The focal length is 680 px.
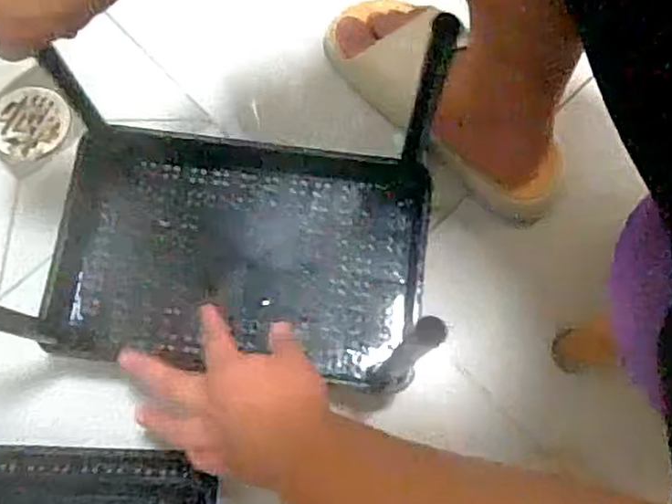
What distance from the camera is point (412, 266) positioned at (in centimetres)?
64.3

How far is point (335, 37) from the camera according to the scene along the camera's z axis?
0.73m

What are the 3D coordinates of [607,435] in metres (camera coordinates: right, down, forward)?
(0.255, 0.173, 0.625)

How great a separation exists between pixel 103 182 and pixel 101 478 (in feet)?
0.90

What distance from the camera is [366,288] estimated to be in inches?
25.21

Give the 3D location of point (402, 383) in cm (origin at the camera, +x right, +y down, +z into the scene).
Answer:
(6.0, 11.9, 60.9)

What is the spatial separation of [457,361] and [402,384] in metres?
0.09

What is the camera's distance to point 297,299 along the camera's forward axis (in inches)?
25.22

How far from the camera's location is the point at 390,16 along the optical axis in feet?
2.36

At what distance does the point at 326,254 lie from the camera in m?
0.65

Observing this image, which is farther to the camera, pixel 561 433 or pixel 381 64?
pixel 381 64

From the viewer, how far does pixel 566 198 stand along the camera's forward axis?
67.4 centimetres

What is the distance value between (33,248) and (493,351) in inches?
18.83

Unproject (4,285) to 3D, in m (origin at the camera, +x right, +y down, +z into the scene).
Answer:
(-0.331, 0.033, 0.690)

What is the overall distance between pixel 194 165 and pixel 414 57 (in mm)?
253

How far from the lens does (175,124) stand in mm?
734

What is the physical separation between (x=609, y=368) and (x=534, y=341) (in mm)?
75

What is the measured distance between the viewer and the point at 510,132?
2.191 feet

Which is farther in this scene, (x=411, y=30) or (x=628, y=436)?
(x=411, y=30)

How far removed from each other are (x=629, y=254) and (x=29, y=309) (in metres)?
0.56
